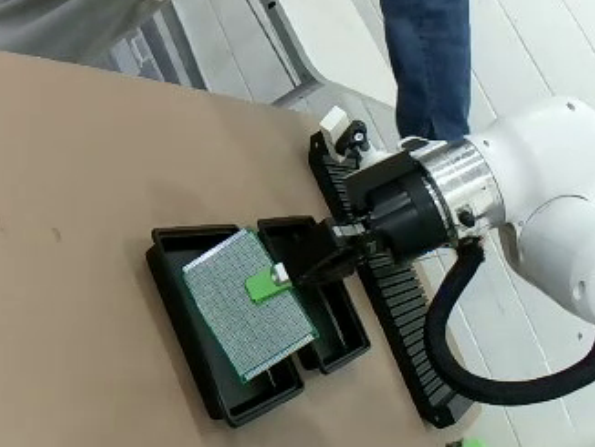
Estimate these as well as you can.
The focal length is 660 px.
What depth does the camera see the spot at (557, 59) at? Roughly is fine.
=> 1.88 m
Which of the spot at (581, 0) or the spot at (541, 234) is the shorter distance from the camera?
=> The spot at (541, 234)
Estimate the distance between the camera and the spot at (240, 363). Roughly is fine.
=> 0.56 m
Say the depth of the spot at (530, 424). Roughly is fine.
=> 1.98 m
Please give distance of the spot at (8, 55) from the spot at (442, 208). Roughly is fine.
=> 0.41 m
